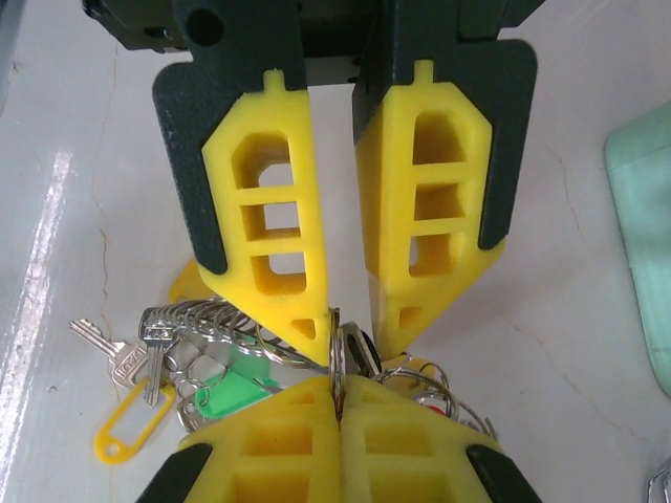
How much farther into the scene does the spot at pixel 589,461 lie than the keys at 142,355? In mm, please. Return JSON.
Answer: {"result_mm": 67}
Is the yellow tag at 131,430 more remote from the camera than the spot at pixel 534,350? Return JSON.
Answer: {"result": false}
Are the camera and the green tag at 236,393 separated by more than 100 millimeters? Return JSON.
Answer: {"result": true}
is the spot at pixel 608,206 more distant from the lens than the spot at pixel 86,254
Return JSON.
Answer: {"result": true}
Could you estimate how far the spot at pixel 279,52 is from the camera? In mm, please. Return JSON.
Answer: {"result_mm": 70}
Tell me the distance from the viewpoint to the spot at pixel 279,241. In mm, please. Return JSON.
Answer: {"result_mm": 82}
